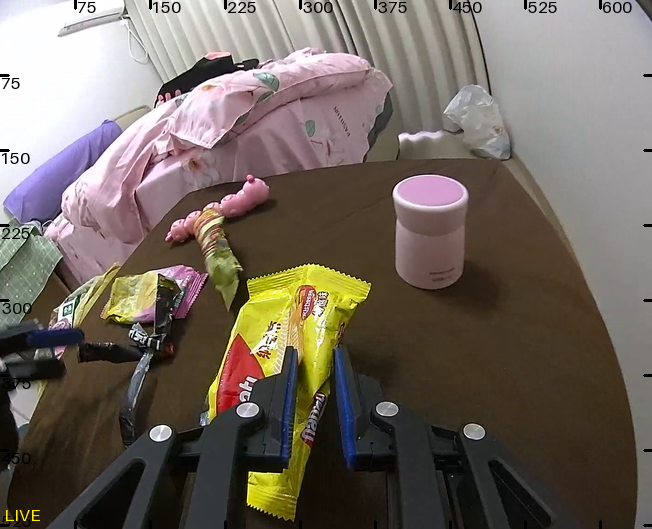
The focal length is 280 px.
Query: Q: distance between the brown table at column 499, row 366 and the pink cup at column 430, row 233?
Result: 0.091m.
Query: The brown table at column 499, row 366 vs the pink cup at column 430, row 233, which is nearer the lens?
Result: The brown table.
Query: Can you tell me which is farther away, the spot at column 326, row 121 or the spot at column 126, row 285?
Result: The spot at column 326, row 121.
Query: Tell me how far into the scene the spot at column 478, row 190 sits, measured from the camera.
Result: 0.281m.
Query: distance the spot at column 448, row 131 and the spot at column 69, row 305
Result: 2.267m.
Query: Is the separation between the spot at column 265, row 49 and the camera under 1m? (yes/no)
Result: No.
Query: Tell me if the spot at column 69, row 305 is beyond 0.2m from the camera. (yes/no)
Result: Yes.
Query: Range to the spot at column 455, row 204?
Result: 0.154m.
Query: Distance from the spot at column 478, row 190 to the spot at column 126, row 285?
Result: 0.402m.
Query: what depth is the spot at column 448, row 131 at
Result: 1.811m.
